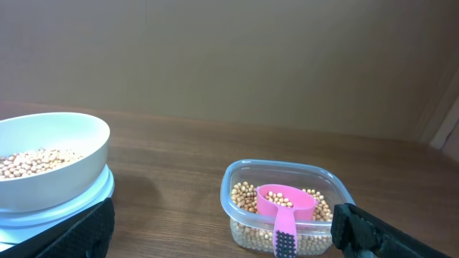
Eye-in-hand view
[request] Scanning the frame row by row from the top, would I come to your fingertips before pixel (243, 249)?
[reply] Yes.
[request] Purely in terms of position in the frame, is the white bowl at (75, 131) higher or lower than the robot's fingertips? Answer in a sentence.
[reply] In the frame, the white bowl at (75, 131) appears higher than the robot's fingertips.
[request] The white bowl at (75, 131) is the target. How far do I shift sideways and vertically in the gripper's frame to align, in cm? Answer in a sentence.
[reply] It's 23.9cm left and 8.3cm down.
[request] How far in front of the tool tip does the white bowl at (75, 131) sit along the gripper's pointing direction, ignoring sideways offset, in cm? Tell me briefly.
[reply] 25.4cm forward.
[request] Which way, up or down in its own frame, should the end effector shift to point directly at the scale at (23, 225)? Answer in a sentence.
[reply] It's down in the gripper's frame.
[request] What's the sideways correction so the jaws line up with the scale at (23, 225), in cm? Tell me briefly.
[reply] Just about 22.9cm left.
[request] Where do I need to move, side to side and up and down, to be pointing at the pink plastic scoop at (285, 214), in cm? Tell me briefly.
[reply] 6.2cm right and 11.6cm down, then it's aligned.
